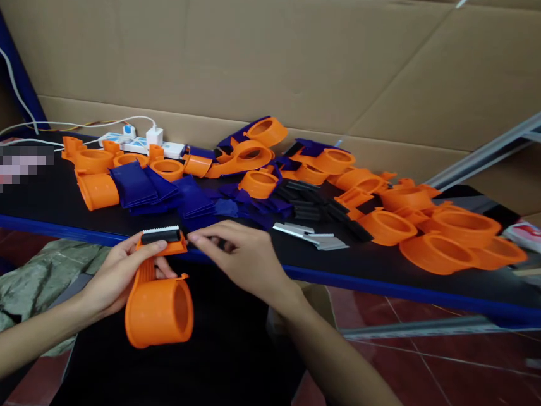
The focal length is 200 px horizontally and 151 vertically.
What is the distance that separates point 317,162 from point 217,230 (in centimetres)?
43.3

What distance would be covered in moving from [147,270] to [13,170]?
0.39m

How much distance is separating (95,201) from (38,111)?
1.443ft

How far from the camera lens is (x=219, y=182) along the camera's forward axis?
1.601 feet

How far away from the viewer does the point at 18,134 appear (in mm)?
321

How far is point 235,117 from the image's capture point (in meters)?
0.47

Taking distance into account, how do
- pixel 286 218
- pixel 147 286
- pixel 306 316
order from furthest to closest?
pixel 286 218 → pixel 306 316 → pixel 147 286

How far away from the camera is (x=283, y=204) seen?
1.489 ft

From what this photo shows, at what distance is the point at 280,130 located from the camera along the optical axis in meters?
0.46

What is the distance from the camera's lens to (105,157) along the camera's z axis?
0.32 meters

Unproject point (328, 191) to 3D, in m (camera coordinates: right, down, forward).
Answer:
(0.132, -0.042, 0.593)

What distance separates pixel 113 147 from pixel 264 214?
1.248 ft

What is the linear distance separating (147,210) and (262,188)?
23.9cm

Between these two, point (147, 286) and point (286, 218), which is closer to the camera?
point (147, 286)

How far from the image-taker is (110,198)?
0.849 feet

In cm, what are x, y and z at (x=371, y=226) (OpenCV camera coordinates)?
(17.2, 5.4, 48.6)

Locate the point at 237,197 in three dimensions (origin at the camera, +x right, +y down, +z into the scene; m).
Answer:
(-0.064, -0.016, 0.420)

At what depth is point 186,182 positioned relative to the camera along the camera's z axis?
0.38 metres

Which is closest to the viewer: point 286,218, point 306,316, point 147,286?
point 147,286

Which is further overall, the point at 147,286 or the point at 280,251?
the point at 280,251

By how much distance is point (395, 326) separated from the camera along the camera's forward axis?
0.72 m

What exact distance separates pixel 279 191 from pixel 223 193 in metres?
0.13
